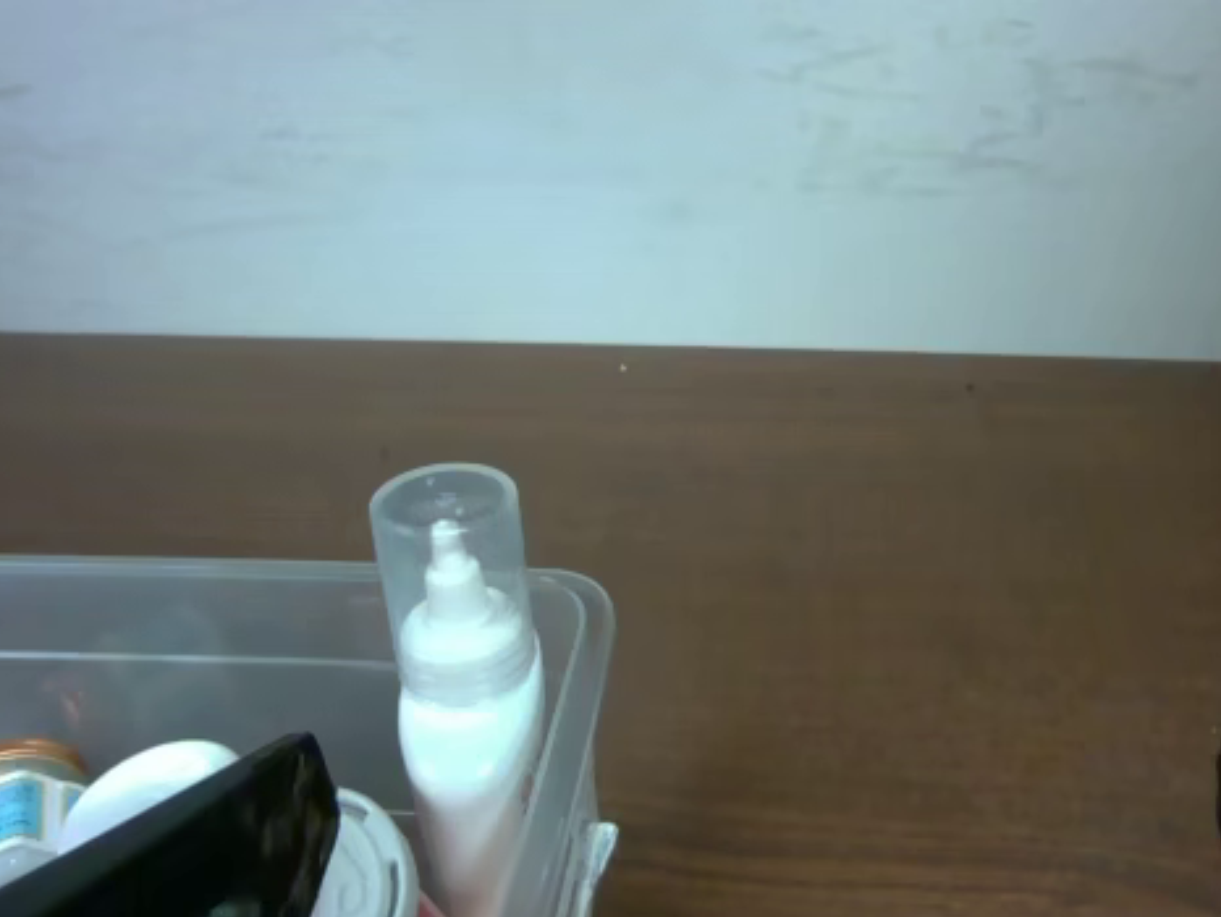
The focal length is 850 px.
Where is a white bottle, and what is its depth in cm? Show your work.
Position in the image: (472, 679)
Edge pixels: (399, 732), (541, 732)
Size in the image = 541 − 399 = 142 px
Actual size ≈ 3.0 cm
Distance = focal length × actual size / size in the image = 850 × 3.0 / 142 = 18.0 cm
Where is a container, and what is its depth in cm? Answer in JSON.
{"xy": [116, 656], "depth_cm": 25.2}
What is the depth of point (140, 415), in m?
0.535
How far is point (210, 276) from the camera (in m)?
0.626
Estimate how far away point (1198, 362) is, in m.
0.607
